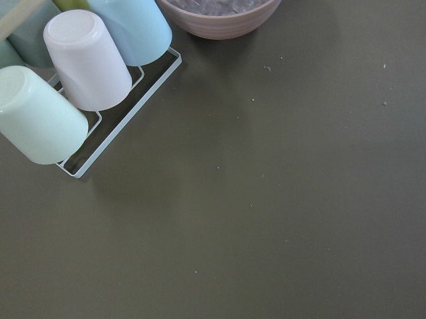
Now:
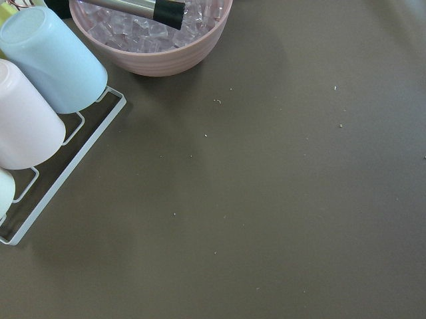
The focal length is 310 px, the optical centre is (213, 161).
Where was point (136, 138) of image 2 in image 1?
[188, 96]
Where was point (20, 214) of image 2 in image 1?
[84, 152]
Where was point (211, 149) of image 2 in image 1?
[256, 113]
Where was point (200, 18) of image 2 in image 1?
out of view
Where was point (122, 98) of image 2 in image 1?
[179, 57]
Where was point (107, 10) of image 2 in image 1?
out of view
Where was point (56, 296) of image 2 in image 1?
[111, 224]
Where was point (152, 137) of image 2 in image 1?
[202, 97]
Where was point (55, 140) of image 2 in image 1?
[123, 89]
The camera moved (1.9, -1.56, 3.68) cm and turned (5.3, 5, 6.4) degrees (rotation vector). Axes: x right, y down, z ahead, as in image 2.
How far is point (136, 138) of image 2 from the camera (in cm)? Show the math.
Same point in image 1: (188, 96)
Lens distortion: small
Corrected for the turn = (188, 96) rotated by (-5.3, -5, -6.4) degrees = (156, 129)
Disparity in x = 156 - 136 = 20 px
Pixels from centre = 156 - 213 = -57 px
Depth = (focal length · move right - pixels from centre · move ahead) / disparity = (310 · 1.9 - (-57) · 3.68) / 20 = (589 - (-209.76)) / 20 = 798.76 / 20 = 39.9 cm
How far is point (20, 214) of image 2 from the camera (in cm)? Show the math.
Same point in image 1: (84, 152)
Lens distortion: small
Corrected for the turn = (84, 152) rotated by (-5.3, -5, -6.4) degrees = (52, 198)
Disparity in x = 52 - 20 = 32 px
Pixels from centre = 52 - 213 = -161 px
Depth = (focal length · move right - pixels from centre · move ahead) / disparity = (310 · 1.9 - (-161) · 3.68) / 32 = (589 - (-592.48)) / 32 = 1181.48 / 32 = 36.9 cm
